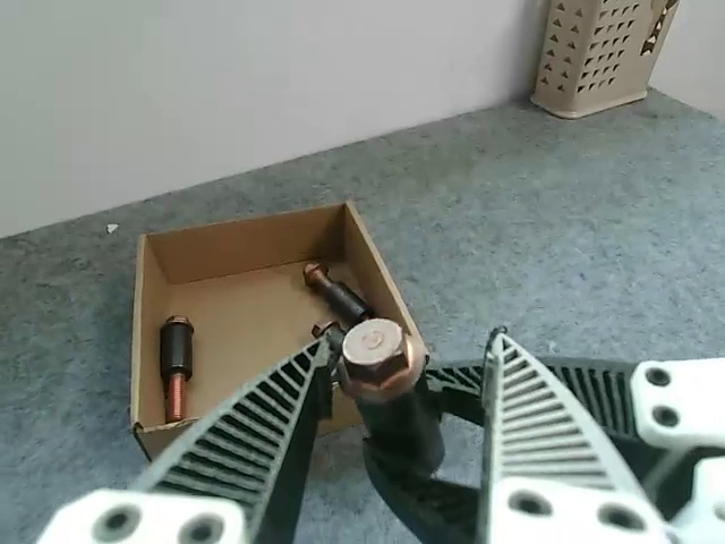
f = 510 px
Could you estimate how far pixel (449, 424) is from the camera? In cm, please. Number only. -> 30
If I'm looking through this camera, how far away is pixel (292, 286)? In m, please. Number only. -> 0.38
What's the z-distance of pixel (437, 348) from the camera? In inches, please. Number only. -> 13
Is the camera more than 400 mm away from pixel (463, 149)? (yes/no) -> Yes.
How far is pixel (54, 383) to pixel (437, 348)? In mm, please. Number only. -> 242
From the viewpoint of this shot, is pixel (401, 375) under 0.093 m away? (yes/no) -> No.
